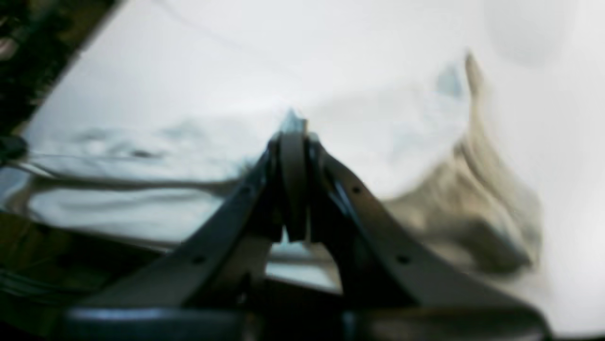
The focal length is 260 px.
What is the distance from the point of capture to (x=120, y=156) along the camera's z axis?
0.38 metres

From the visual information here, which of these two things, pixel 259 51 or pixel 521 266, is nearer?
pixel 521 266

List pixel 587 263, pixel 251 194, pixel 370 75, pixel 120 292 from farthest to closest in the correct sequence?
pixel 370 75 → pixel 587 263 → pixel 251 194 → pixel 120 292

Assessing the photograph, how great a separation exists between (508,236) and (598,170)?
0.10 m

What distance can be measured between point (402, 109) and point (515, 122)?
4.28 inches

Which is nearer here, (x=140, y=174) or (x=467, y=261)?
(x=467, y=261)

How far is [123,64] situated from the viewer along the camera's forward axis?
0.54 metres

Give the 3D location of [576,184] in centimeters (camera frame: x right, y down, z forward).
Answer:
(23.4, 1.2, 21.7)

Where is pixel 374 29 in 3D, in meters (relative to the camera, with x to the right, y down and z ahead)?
(0.106, -0.208, 0.382)

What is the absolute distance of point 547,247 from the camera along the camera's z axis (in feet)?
0.67

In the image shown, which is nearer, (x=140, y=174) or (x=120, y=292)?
(x=120, y=292)

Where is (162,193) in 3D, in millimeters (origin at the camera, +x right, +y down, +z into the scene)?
(-182, 30, 335)

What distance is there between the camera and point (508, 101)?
26.8cm

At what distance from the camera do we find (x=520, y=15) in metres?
0.32

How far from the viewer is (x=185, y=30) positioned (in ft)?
1.79

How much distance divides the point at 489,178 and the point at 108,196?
1.486 feet

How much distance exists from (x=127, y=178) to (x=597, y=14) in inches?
24.09

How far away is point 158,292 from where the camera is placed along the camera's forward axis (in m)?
0.05

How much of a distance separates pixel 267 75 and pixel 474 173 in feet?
1.01

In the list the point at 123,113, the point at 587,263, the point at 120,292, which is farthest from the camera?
the point at 123,113

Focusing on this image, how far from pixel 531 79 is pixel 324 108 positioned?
0.23 meters

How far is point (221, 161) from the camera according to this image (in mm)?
338

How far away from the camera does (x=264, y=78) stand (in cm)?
39.8
